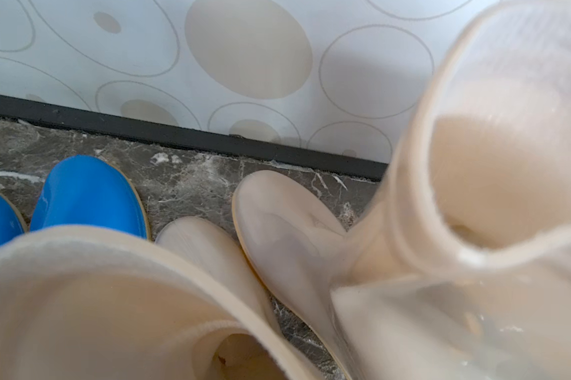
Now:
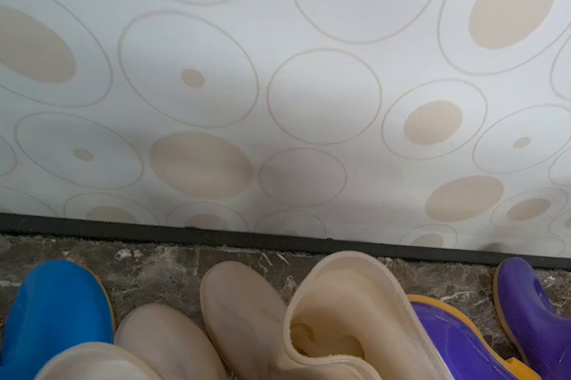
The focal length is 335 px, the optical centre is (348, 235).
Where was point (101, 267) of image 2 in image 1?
[136, 171]
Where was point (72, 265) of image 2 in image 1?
[102, 163]
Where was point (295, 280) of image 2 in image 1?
[354, 205]
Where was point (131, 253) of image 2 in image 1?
[168, 158]
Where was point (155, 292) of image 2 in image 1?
[194, 205]
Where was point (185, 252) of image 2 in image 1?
[228, 163]
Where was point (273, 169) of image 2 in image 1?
[338, 58]
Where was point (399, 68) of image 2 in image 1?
out of view
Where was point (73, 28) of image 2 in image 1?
out of view
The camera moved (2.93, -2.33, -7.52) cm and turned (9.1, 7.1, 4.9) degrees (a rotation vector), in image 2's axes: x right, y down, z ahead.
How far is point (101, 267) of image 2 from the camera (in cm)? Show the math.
Match in image 1: (136, 171)
Lens distortion: small
With the camera's turn undone = (136, 171) rotated by (-9.1, -7.1, -4.9) degrees = (73, 243)
Disparity in x = 73 − 101 = -28 px
Pixels from centre = 73 − 348 = -275 px
Depth = (focal length × move right − pixels from centre × move ahead) ÷ disparity = (335 × 2.93 − (-275) × (-7.52)) ÷ (-28) = (981.55 − 2068) ÷ (-28) = -1086.45 ÷ (-28) = 38.8 cm
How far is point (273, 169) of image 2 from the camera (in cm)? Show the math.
Match in image 1: (338, 58)
Lens distortion: small, but non-square pixels can throw off triangulation
Depth by eye ≈ 38.1 cm
